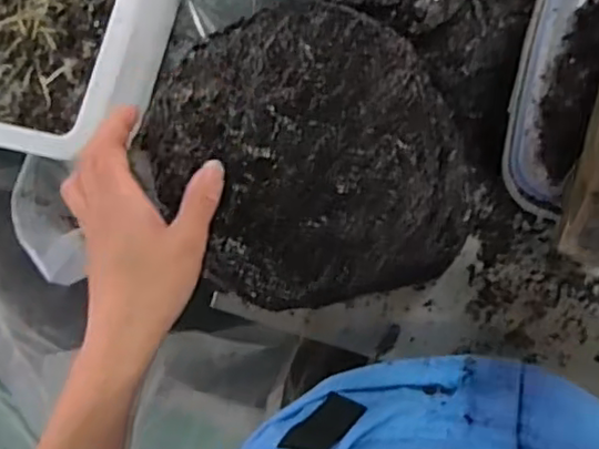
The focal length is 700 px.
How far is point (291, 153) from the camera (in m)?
0.455
